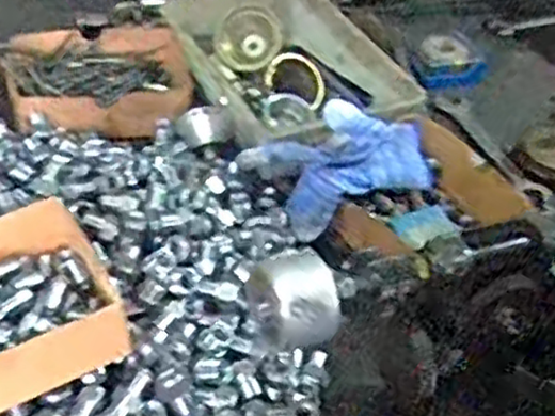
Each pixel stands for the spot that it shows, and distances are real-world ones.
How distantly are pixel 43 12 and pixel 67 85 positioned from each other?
218mm

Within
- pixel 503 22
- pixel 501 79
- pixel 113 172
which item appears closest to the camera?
pixel 113 172

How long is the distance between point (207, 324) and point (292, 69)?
0.316 m

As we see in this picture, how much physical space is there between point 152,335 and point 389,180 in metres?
0.264

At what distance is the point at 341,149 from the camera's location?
0.659 metres

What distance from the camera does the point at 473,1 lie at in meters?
1.093

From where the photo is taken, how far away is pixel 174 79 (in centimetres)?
79.9

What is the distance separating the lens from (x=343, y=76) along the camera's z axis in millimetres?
836

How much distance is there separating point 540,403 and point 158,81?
47.8cm

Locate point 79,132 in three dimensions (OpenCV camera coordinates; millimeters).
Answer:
(-184, -70, 722)

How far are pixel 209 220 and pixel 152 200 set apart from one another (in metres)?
0.053

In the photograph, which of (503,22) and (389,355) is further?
(503,22)

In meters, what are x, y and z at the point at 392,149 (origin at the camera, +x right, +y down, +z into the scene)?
(0.099, -0.050, 0.698)

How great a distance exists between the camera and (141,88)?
31.06 inches

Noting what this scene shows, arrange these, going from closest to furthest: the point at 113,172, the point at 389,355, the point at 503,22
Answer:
1. the point at 389,355
2. the point at 113,172
3. the point at 503,22

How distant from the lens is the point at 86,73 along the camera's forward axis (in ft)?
2.557

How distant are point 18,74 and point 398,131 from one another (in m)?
0.366

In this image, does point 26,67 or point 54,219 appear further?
point 26,67

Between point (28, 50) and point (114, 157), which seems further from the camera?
point (28, 50)

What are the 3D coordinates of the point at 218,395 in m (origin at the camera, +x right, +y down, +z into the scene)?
(-0.040, 0.126, 0.521)

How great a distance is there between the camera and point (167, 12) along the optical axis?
2.697 feet

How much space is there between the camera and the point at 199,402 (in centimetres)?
51.9

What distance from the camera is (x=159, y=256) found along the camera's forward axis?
0.579 meters
